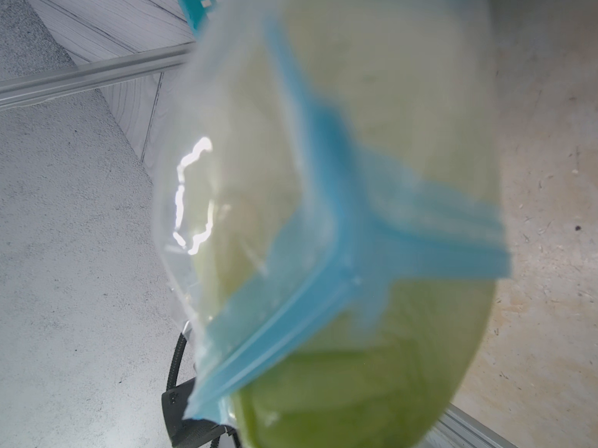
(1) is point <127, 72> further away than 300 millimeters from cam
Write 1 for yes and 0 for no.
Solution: 1
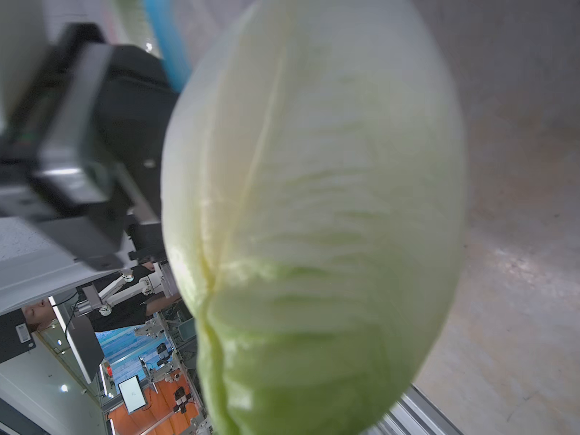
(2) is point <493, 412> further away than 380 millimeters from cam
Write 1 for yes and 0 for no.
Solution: 0
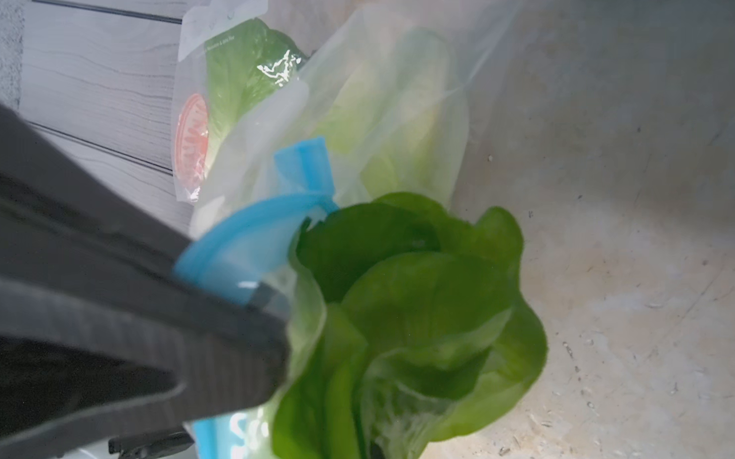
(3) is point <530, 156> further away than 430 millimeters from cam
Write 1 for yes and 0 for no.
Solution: 0
